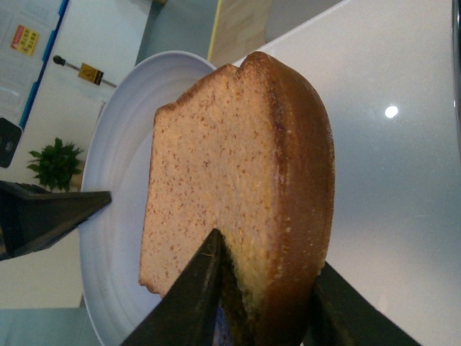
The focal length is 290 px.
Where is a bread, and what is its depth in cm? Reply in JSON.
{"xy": [230, 159], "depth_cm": 9.4}
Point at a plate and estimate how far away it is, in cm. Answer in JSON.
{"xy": [119, 217], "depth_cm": 24.5}
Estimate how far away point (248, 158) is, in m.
0.083
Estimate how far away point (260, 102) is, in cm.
8.1
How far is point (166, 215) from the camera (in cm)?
15.1
